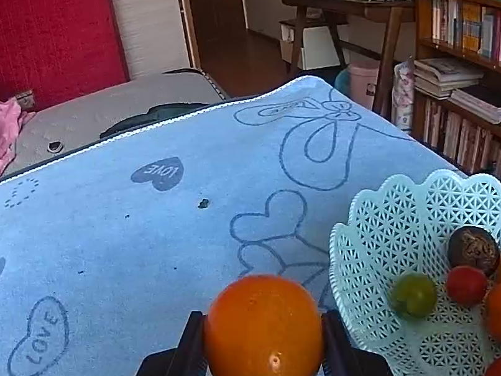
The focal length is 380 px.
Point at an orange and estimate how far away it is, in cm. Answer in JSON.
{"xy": [263, 340], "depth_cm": 9.9}
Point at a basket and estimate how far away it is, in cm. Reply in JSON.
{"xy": [399, 212], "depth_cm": 26.0}
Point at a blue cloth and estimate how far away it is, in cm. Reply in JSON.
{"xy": [69, 261], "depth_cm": 32.0}
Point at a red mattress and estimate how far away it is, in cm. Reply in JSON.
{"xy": [19, 0], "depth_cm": 209.1}
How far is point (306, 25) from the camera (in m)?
2.538
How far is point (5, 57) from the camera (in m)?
2.264
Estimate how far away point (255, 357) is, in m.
0.097
